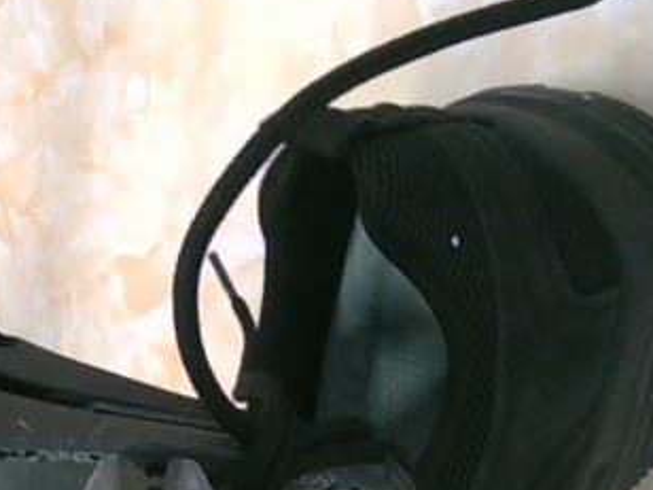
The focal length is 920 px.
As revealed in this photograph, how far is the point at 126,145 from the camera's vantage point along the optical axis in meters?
0.39

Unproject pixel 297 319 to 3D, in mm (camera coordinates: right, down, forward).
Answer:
(-6, 15, 190)

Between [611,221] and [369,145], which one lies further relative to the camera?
[611,221]

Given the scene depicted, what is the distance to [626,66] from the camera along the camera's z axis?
265 mm

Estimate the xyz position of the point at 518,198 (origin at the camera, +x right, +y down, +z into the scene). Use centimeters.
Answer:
(3.7, -0.9, 19.3)

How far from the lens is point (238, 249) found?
1.137 ft

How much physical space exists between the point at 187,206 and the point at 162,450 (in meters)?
0.23

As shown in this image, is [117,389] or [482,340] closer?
[117,389]

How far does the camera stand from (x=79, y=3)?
1.384ft

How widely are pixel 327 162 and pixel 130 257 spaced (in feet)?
0.73

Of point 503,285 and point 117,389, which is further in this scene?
point 503,285

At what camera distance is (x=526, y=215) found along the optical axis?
0.19m

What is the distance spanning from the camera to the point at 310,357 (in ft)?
0.64

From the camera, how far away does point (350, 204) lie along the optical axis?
186 millimetres

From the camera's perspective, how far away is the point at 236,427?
0.517 feet

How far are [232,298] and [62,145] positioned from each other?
0.14 meters

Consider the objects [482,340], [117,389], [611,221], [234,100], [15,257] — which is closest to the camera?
[117,389]

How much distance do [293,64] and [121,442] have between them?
215 mm

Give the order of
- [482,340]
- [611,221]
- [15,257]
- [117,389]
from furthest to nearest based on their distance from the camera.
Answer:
[15,257], [611,221], [482,340], [117,389]

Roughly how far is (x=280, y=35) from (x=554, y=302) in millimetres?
184

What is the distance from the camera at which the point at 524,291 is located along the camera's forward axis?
188mm

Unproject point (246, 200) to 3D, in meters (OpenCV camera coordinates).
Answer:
(-0.031, -0.016, 0.344)

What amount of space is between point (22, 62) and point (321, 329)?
0.32 meters
